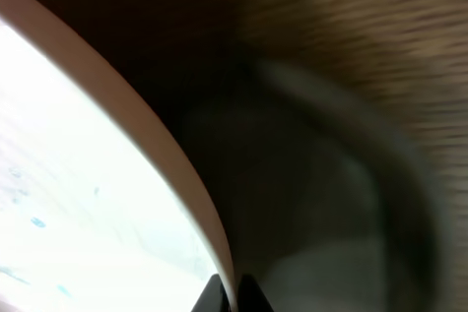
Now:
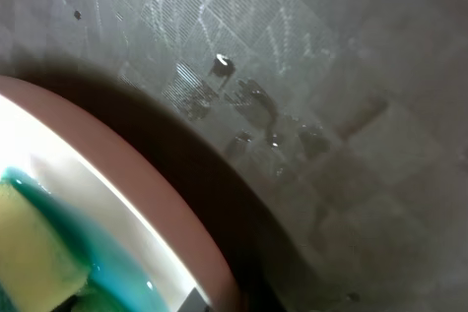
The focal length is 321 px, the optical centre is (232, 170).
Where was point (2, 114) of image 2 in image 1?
out of view
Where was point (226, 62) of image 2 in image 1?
out of view
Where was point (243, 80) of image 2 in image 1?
out of view
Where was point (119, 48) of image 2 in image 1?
out of view
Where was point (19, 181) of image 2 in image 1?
out of view
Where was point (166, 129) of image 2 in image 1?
out of view
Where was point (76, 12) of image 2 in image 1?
out of view
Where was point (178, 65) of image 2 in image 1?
out of view
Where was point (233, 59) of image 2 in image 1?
out of view
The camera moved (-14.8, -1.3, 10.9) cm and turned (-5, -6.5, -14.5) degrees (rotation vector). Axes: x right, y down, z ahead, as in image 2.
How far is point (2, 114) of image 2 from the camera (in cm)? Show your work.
In image 1: out of view, so can't triangulate
Depth by eye ≈ 11.0 cm
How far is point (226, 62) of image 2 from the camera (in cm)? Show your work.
In image 1: out of view, so can't triangulate
Depth by eye ≈ 6.5 cm
